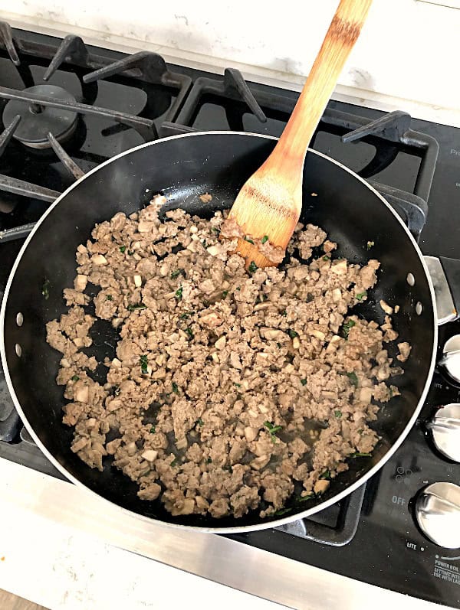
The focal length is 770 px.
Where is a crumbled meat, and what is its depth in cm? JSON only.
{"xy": [221, 361], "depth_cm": 60.3}
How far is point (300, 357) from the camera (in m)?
0.606
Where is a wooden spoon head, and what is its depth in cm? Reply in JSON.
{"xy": [266, 213], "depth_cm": 61.9}
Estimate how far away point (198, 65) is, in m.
0.689
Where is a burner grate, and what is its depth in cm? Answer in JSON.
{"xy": [333, 118], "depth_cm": 64.5}
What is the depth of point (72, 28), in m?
0.701
